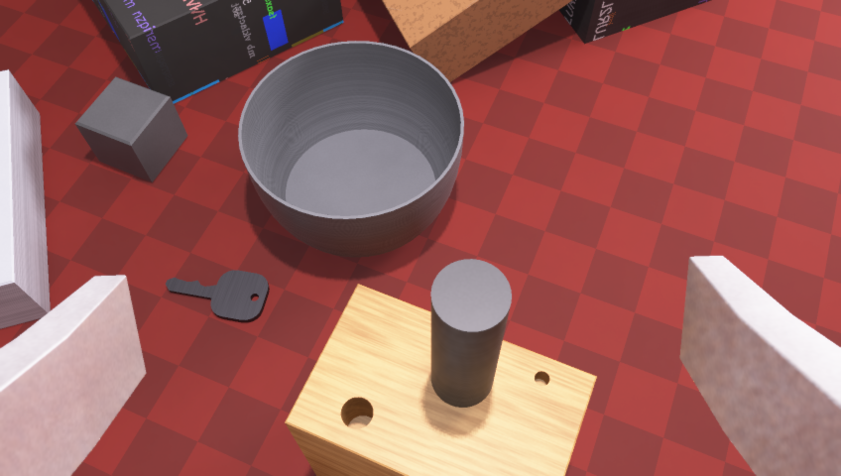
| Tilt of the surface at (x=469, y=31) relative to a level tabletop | 90 degrees |
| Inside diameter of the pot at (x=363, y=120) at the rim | 99 mm |
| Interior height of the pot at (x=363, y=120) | 53 mm |
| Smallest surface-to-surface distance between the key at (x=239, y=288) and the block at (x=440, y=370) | 58 mm |
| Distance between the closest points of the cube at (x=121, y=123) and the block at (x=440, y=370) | 154 mm |
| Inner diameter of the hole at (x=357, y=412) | 11 mm |
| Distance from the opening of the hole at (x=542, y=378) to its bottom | 8 mm |
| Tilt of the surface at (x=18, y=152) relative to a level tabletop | 90 degrees |
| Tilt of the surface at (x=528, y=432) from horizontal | 0 degrees |
